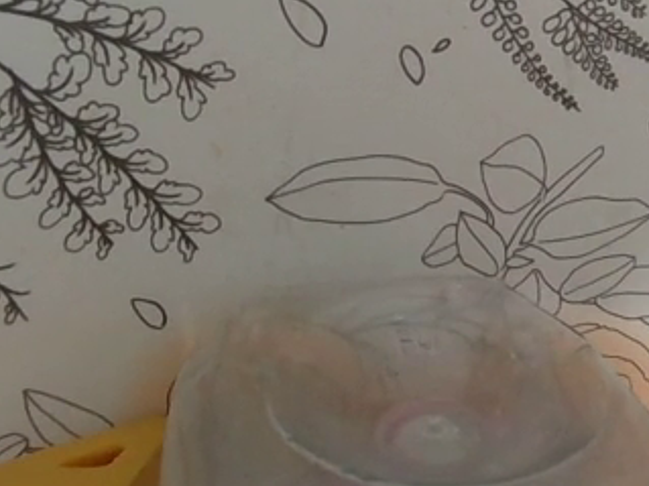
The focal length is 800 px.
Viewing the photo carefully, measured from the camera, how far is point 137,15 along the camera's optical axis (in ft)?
0.267

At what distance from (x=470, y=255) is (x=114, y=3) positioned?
0.164 ft

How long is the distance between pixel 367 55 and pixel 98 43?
2.8 cm

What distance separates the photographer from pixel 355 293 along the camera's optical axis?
96mm

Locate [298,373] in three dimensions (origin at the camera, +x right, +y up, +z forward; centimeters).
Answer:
(-0.3, -1.4, 9.0)

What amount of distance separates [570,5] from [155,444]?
66 millimetres

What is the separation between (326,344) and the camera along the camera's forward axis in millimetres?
93

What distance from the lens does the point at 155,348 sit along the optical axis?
0.095 meters

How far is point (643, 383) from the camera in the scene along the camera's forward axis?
11.1 cm

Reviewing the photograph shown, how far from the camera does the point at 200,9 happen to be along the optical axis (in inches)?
3.23

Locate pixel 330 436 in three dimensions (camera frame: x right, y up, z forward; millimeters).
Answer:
(1, -19, 82)

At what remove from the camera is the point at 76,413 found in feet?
0.317

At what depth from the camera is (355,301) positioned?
0.096 m

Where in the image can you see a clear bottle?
(442,480)
